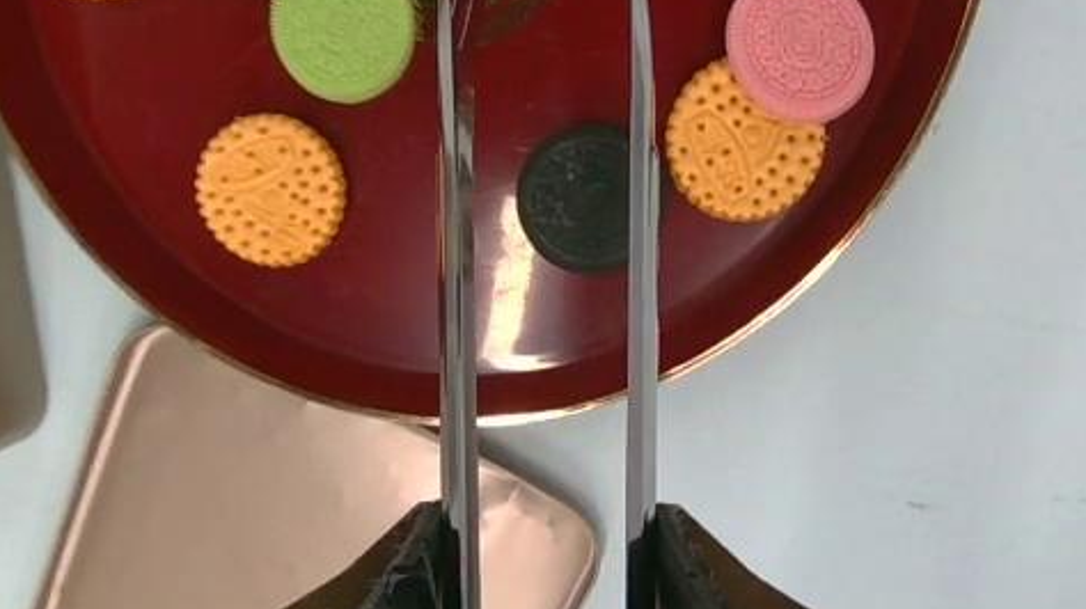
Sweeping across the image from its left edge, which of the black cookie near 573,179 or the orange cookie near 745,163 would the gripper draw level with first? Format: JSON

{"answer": "the black cookie"}

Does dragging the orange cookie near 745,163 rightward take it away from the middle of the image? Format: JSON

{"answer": "yes"}

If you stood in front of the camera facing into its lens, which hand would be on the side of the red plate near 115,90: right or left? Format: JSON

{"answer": "right"}

